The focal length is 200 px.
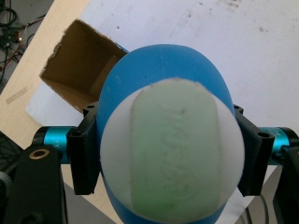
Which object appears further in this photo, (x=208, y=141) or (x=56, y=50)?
(x=56, y=50)

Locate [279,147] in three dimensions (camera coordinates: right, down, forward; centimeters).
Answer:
(5.3, 1.4, 8.4)

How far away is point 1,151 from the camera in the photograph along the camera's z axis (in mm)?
1090

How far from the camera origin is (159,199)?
0.204ft

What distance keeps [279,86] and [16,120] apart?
55.7 centimetres

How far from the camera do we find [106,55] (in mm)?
400

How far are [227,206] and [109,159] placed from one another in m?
0.385

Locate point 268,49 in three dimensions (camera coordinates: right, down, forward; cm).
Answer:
(22.5, -11.9, 38.8)

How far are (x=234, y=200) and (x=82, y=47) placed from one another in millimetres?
382

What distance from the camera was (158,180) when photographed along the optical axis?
62 millimetres

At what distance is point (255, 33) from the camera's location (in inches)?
15.47

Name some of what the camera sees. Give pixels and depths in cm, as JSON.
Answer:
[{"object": "white cap", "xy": [171, 149], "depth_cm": 6.2}]

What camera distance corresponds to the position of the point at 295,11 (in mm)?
387

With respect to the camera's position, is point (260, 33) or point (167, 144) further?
point (260, 33)

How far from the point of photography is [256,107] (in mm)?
385

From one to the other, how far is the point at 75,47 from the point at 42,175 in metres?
0.290

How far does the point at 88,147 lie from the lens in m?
0.080
